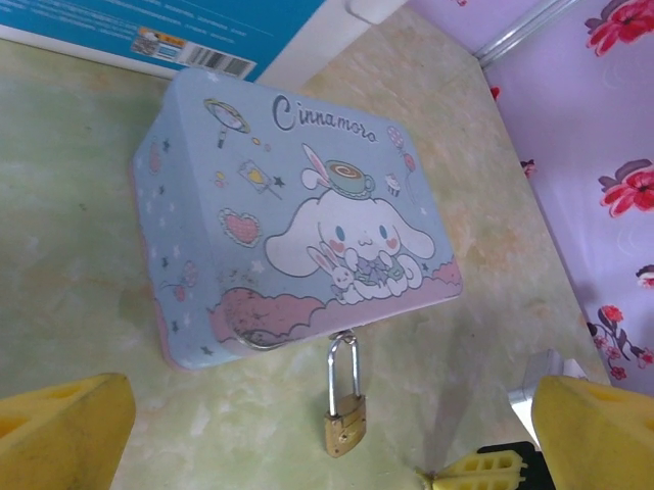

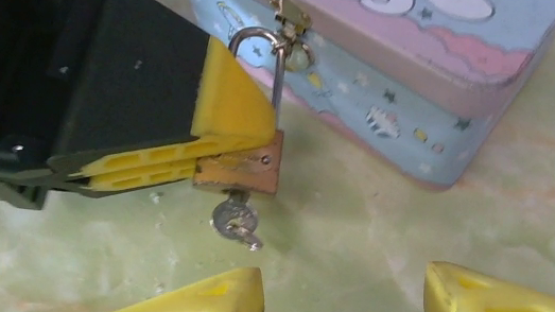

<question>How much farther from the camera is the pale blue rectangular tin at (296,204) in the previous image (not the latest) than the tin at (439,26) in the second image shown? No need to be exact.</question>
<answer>0.04 metres</answer>
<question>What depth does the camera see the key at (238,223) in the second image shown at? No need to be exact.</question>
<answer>0.14 metres</answer>
